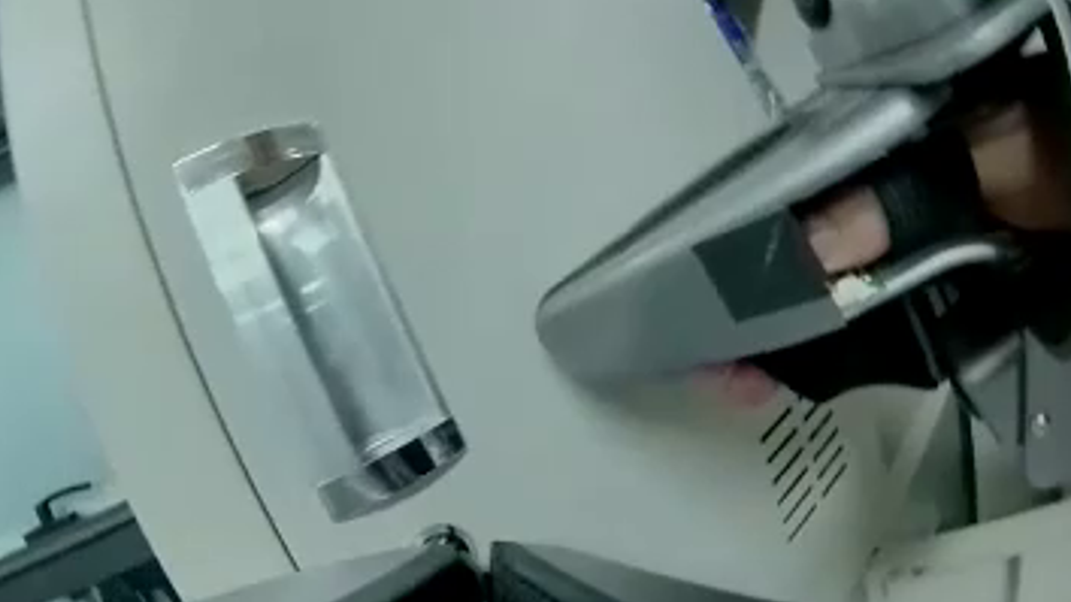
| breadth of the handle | 40 mm. |
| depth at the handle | 118 mm. |
